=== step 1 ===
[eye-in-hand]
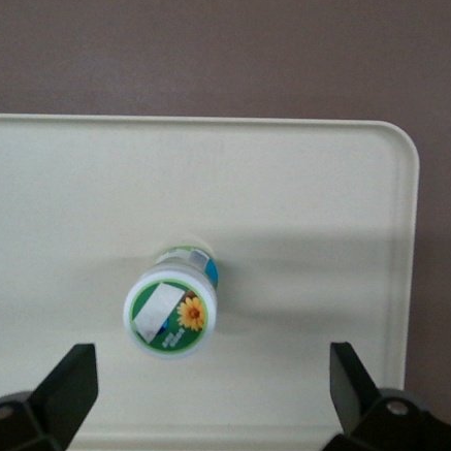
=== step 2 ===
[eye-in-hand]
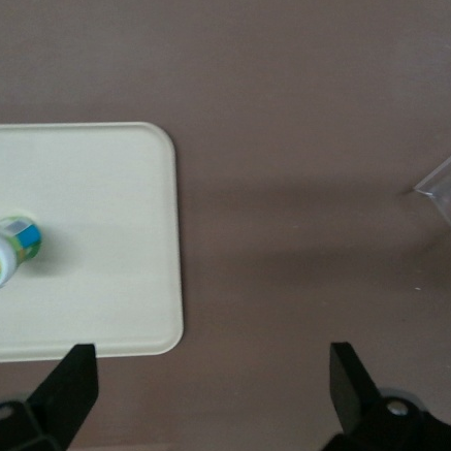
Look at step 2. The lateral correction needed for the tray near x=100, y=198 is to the left.
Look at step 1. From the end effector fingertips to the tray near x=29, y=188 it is 0.225 m.
